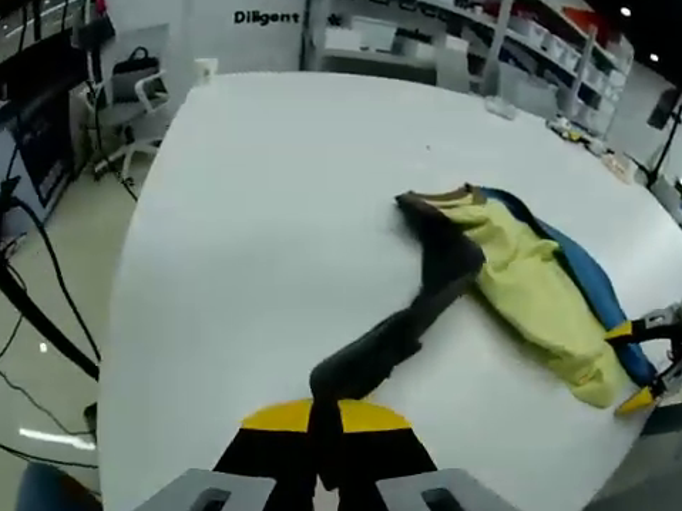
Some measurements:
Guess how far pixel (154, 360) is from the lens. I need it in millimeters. 199 mm.
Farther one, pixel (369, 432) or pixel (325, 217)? Pixel (325, 217).
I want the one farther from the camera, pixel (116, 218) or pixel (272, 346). Pixel (116, 218).
